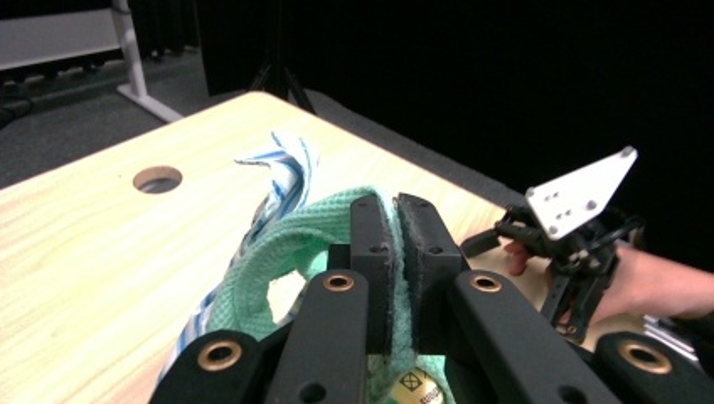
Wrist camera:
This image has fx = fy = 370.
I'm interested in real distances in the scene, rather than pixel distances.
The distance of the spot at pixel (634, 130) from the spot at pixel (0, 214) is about 155.2 centimetres.
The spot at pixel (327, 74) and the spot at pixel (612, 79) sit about 108.2 centimetres from each other.
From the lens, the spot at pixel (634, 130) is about 121.3 centimetres away.
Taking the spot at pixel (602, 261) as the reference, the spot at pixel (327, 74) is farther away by 135.8 centimetres.
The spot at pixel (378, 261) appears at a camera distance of 7.7 centimetres.
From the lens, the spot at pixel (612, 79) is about 116.5 centimetres away.
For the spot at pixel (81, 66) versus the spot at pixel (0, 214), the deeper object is the spot at pixel (81, 66).
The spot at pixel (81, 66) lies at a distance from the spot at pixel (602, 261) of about 226.5 centimetres.
